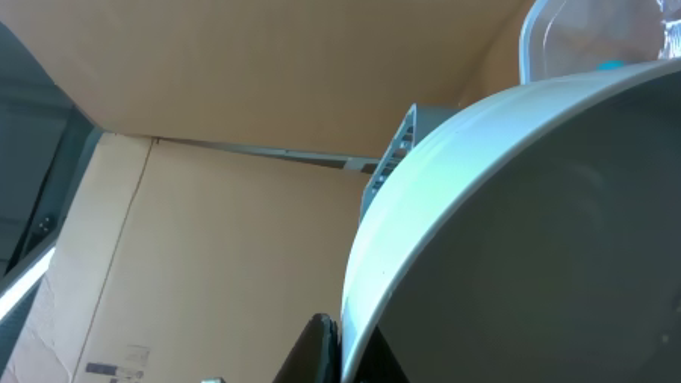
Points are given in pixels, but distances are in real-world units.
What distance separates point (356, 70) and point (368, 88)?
54mm

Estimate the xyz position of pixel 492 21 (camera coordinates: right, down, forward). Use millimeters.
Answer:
(205, -229, 647)

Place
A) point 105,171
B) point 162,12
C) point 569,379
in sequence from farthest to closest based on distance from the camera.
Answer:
point 105,171, point 162,12, point 569,379

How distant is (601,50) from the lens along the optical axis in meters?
0.33

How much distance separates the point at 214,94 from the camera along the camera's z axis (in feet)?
2.90

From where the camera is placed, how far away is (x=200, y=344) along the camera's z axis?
101.7 cm

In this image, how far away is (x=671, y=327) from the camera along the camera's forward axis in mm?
144

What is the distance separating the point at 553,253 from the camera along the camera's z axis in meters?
0.14

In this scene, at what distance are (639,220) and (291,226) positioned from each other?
3.281 feet

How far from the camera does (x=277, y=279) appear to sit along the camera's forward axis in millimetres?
1079

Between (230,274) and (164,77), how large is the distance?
44.0cm

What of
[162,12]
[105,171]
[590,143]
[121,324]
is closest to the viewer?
[590,143]

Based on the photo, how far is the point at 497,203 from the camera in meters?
0.13

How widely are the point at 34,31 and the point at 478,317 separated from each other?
0.84 meters

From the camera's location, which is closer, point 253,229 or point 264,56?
point 264,56

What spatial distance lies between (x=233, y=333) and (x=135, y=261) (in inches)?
9.99

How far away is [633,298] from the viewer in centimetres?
14.3

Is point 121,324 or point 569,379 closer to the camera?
point 569,379

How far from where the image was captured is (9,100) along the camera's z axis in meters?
2.82

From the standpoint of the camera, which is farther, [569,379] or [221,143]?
[221,143]

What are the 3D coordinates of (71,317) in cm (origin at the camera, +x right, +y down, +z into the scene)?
(-53.2, 24.8, 98.4)

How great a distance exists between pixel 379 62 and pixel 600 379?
0.66 m

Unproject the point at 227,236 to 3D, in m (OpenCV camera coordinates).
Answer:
(-0.245, 0.097, 1.078)
